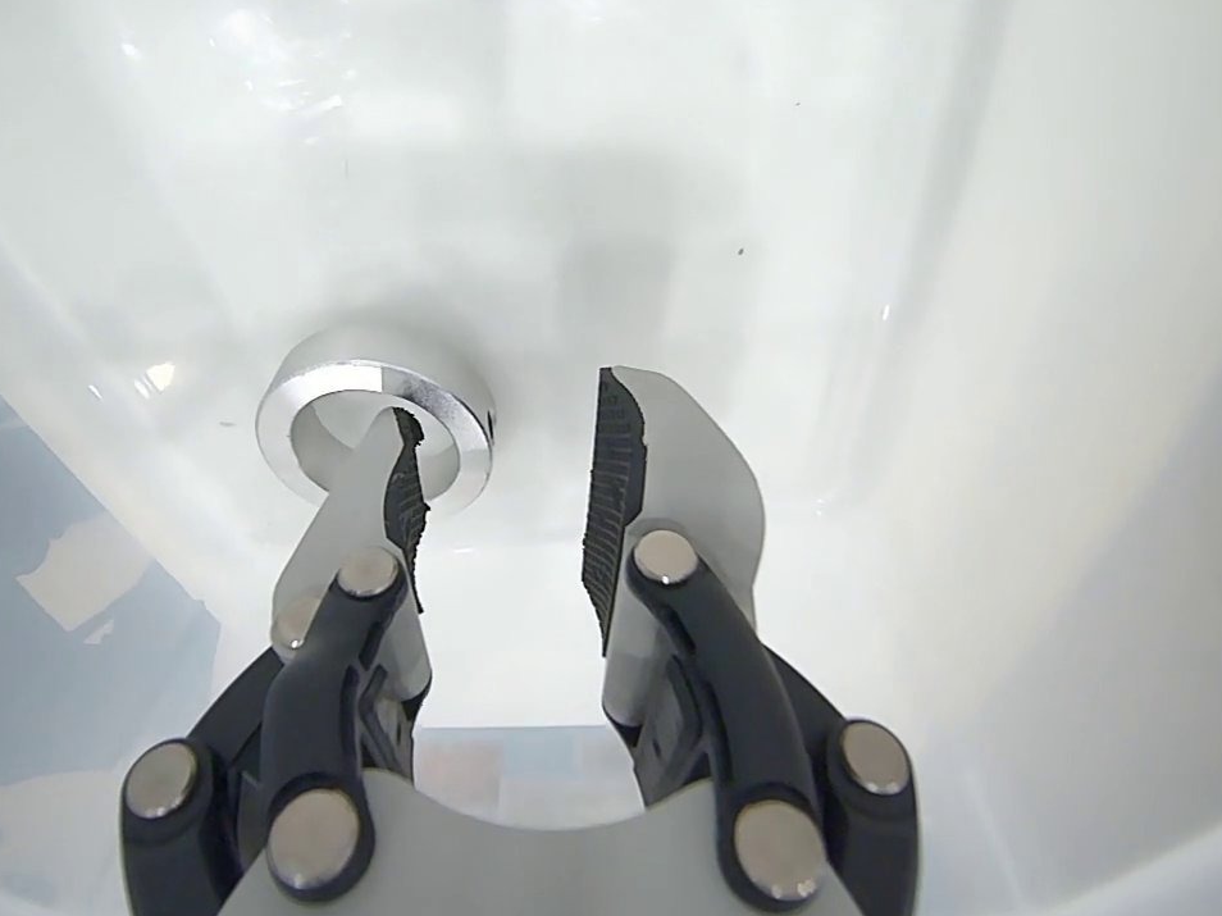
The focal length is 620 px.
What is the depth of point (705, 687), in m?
0.071
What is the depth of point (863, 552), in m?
0.178
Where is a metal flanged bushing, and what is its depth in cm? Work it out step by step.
Position in the image: (349, 373)
Opposite edges: (262, 403), (492, 429)
Apparent size = √((492 − 262)² + (429 − 403)²) = 231 px
True size ≈ 4.9 cm
Distance = focal length × true size ÷ apparent size = 620 × 4.9 ÷ 231 = 13.2 cm
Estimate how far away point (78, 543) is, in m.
0.167
